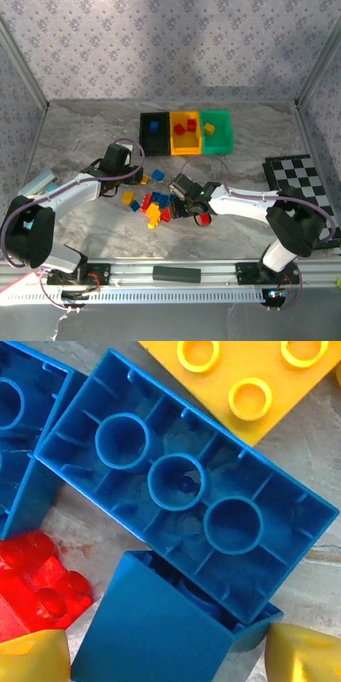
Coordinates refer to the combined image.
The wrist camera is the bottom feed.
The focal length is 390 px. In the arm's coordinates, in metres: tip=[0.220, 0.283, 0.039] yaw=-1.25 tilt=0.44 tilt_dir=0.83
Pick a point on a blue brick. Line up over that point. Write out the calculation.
Blue brick: at (143, 657)
Going straight down, the gripper lands at: (168, 645)
Gap right in the image: about -0.004 m
Gap up in the image: about 0.000 m
Image right, in the arm's axes = (cos(yaw), sin(yaw)) = (cos(-1.25), sin(-1.25)) = (0.315, -0.949)
Image up, in the arm's axes = (-sin(yaw), cos(yaw)) = (0.949, 0.315)
Move = gap right * image right + gap up * image up = -0.004 * (0.315, -0.949) + 0.000 * (0.949, 0.315) = (-0.001, 0.004) m
New position = tip + move = (0.220, 0.283) + (-0.001, 0.004) = (0.219, 0.287) m
Distance to move = sqrt((-0.001)^2 + 0.004^2) = 0.004 m
Already lined up (within 0.02 m)? 0.004 < 0.02, so yes
